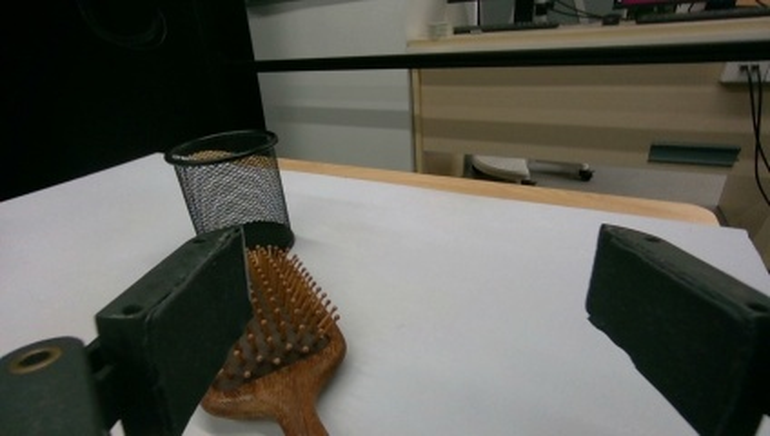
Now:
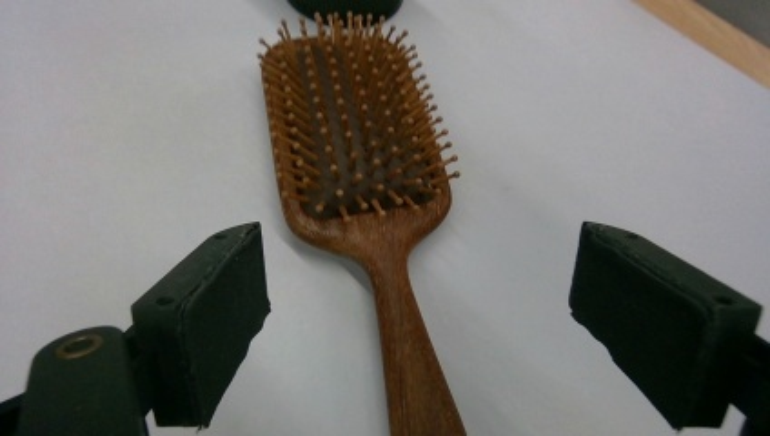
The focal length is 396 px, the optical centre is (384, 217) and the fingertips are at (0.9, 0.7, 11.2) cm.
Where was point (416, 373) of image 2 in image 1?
out of view
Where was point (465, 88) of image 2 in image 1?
[352, 275]
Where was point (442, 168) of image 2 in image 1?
[329, 318]
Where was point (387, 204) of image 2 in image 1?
[287, 359]
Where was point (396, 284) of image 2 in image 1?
[302, 418]
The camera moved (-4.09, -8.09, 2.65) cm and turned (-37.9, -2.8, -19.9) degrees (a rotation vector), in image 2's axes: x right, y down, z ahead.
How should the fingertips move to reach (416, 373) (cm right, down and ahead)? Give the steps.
Same point in image 1: out of view, so can't triangulate
Depth ≈ 15.5 cm
Right of the camera = (x − centre x) × depth / focal length = (416 − 384) × 15.5 / 396 = 1.3 cm
Down from the camera = (y − centre y) × depth / focal length = (373 − 217) × 15.5 / 396 = 6.1 cm
Offset = (right, down, depth) − fingertips = (1.3, 6.1, 15.5) − (0.9, 0.7, 11.2) = (0.4, 5.4, 4.3) cm
If I closed now, would that point be between the fingertips? no
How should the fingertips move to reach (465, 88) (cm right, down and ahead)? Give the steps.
Same point in image 1: (352, 275)
Lens distortion: small
With the camera's turn undone = (352, 275) rotated by (37.9, 2.8, 19.9) degrees = (399, -15)
Parallax in y = -15 − 88 = -103 px
Pixels from centre = -15 − 217 = -232 px
Depth = (focal length × move down − pixels from centre × move ahead) / parallax = (396 × (-8.09) − (-232) × 2.65) / (-103) = (-3203.64 − (-614.8)) / (-103) = -2588.84 / (-103) = 25.1 cm
Right of the camera = (x − centre x) × depth / focal length = (465 − 384) × 25.1 / 396 = 5.1 cm
Down from the camera = (y − centre y) × depth / focal length = (88 − 217) × 25.1 / 396 = -8.2 cm
Offset = (right, down, depth) − fingertips = (5.1, -8.2, 25.1) − (0.9, 0.7, 11.2) = (4.2, -8.9, 13.9) cm
If I closed now, would that point be between the fingertips? no
